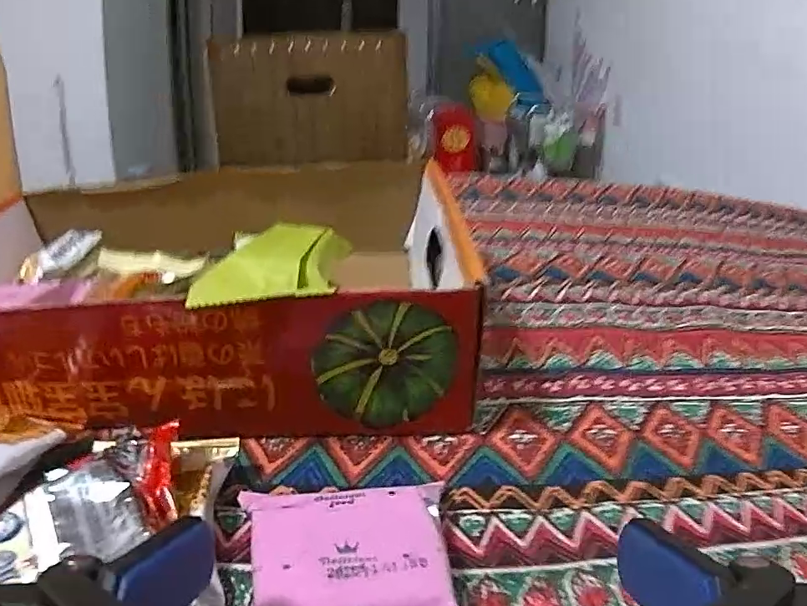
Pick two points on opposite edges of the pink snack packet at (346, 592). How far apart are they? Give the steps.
Actual size ≈ 5.9 cm
Opposite edges: (252, 598), (453, 586)
Size in the image = √((453 - 252)² + (598 - 586)²) = 201 px
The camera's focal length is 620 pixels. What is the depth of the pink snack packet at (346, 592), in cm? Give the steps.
Distance from the camera = focal length × actual size / size in the image = 620 × 5.9 / 201 = 18.2 cm
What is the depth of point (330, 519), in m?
0.198
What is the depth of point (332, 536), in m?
0.192
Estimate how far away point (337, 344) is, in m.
0.239
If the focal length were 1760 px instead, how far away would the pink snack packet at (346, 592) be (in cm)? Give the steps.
Distance from the camera = focal length × actual size / size in the image = 1760 × 5.9 / 201 = 51.7 cm
